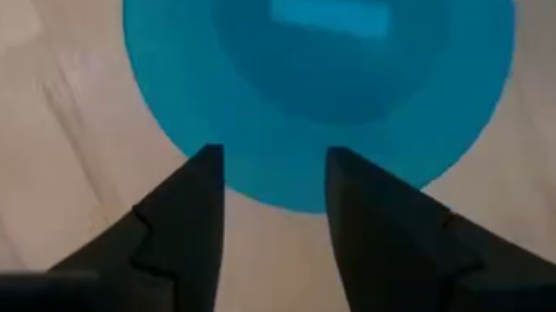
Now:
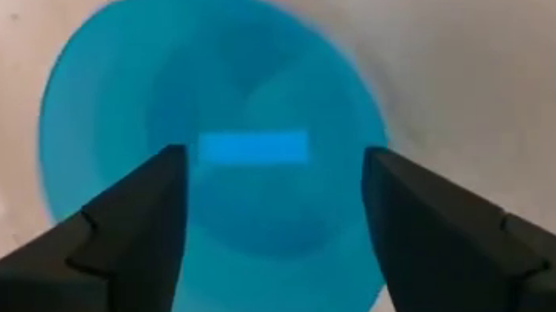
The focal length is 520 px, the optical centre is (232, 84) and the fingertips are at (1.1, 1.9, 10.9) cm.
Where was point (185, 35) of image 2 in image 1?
out of view
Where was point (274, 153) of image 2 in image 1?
[350, 24]
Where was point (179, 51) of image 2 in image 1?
out of view
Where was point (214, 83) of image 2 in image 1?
out of view
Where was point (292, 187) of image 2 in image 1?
[358, 60]
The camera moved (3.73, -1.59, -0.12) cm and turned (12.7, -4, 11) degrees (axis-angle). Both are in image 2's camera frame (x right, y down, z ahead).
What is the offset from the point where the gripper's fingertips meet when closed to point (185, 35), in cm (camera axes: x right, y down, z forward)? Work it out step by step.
In image 1: out of view, so can't triangulate
Depth ≈ 17.6 cm
Right of the camera = (x − centre x) × depth / focal length = (185 − 232) × 17.6 / 520 = -1.6 cm
Down from the camera = (y − centre y) × depth / focal length = (35 − 84) × 17.6 / 520 = -1.7 cm
From the fingertips = (right, down, depth) − fingertips = (-1.6, -1.7, 17.6) − (1.1, 1.9, 10.9) = (-2.7, -3.6, 6.7) cm
Would the fingertips close on that exact spot? no
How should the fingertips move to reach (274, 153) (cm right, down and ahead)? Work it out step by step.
In image 1: (350, 24)
Lens distortion: small
Without the rotation = (350, 24) rotated by (-12.7, 4, -11) degrees = (385, 114)
Parallax in x = 385 − 274 = 111 px
Pixels from centre = 385 − 232 = 153 px
Depth = (focal length × move right − pixels from centre × move ahead) / parallax = (520 × 3.73 − 153 × (-0.12)) / 111 = (1939.6 − (-18.36)) / 111 = 1957.96 / 111 = 17.6 cm
Right of the camera = (x − centre x) × depth / focal length = (274 − 232) × 17.6 / 520 = 1.4 cm
Down from the camera = (y − centre y) × depth / focal length = (153 − 84) × 17.6 / 520 = 2.3 cm
From the fingertips = (right, down, depth) − fingertips = (1.4, 2.3, 17.6) − (1.1, 1.9, 10.9) = (0.3, 0.4, 6.7) cm
Would the fingertips close on that exact spot? no
